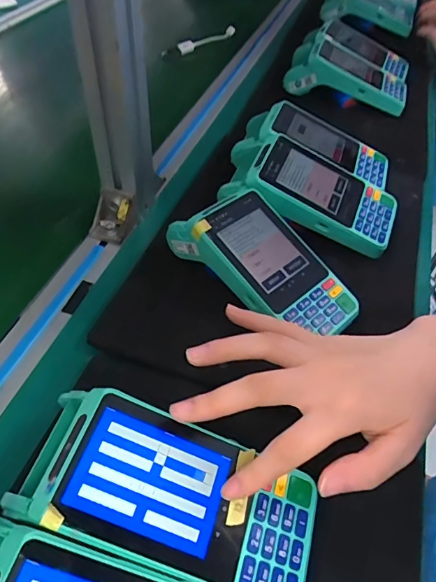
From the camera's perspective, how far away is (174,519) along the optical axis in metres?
0.227

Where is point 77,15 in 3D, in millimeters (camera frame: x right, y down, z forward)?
(-106, -207, 321)

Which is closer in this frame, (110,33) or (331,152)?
(110,33)

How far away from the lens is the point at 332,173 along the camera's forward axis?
1.430ft

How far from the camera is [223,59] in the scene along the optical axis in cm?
90.9

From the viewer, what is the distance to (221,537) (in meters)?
0.229

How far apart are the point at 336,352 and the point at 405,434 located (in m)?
0.057

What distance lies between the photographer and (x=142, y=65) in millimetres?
365

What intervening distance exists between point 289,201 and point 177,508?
281 millimetres

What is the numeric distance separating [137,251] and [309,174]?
195mm

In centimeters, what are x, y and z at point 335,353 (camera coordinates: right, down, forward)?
(7.0, 3.8, 25.6)

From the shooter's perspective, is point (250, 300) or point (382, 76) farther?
point (382, 76)

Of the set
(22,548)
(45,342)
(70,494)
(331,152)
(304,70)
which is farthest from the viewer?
(304,70)

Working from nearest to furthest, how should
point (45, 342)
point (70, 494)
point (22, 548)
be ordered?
point (22, 548) < point (70, 494) < point (45, 342)

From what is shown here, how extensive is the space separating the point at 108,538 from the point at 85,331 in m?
0.182

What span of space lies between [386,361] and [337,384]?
3.7 cm

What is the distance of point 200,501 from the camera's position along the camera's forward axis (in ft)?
0.771

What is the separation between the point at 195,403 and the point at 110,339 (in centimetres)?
14.4

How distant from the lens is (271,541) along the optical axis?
234mm

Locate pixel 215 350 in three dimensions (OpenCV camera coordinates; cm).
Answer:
(-0.1, 3.4, 24.4)

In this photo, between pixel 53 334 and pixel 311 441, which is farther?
pixel 53 334

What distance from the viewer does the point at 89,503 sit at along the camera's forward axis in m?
0.218

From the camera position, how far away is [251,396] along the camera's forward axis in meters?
0.234
